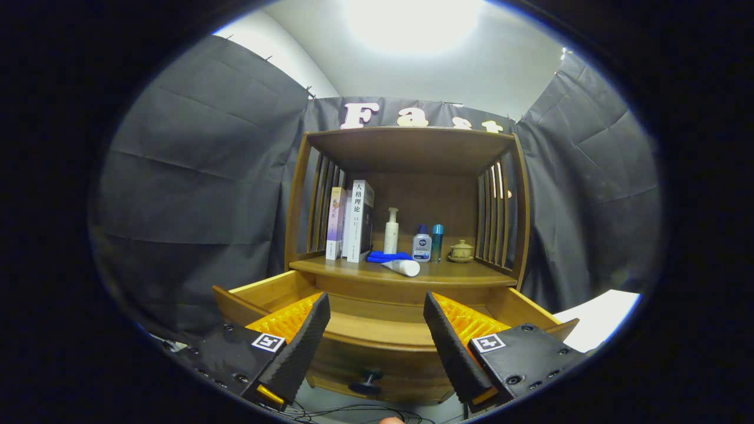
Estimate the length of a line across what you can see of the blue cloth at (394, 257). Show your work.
Actual span ≈ 13.0 cm
Opposite edges: (367, 257), (410, 257)
Span in the image = 410 - 367 = 43 px
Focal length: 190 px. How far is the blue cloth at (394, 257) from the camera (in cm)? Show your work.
Depth = focal length * actual span / span in the image = 190 * 13.0 / 43 = 57.4 cm
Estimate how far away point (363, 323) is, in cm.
36.5
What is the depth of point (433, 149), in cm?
52.1
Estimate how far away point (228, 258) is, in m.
0.68
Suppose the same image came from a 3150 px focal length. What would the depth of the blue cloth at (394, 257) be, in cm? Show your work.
Depth = focal length * actual span / span in the image = 3150 * 13.0 / 43 = 952.3 cm
